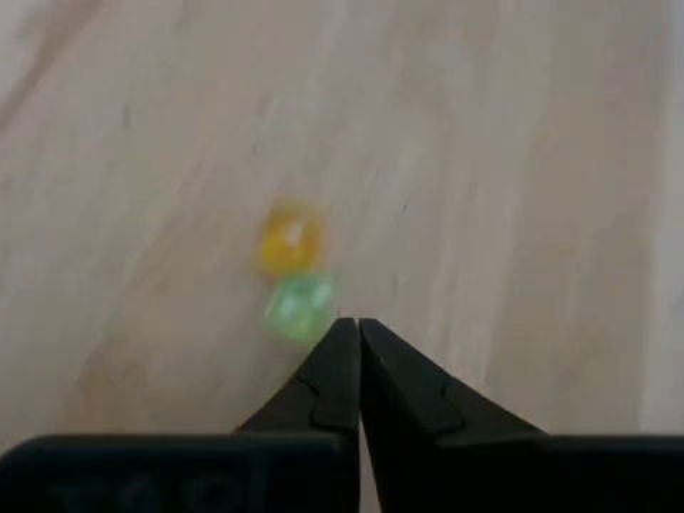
- How much farther off is the point at x=527, y=329 than the point at x=69, y=322? A rough figure will do.
- 0.03 metres
- Q: distance between the point at x=372, y=163 and the tiny yellow-orange die near x=288, y=238? A rough figure will do.
- 0.04 metres
- distance from the point at x=178, y=185 to the tiny green die near x=301, y=308? A rough figure will do.
- 0.05 metres
- What's the depth of the point at x=178, y=185 in this frame? A rough figure will do.
- 0.12 metres
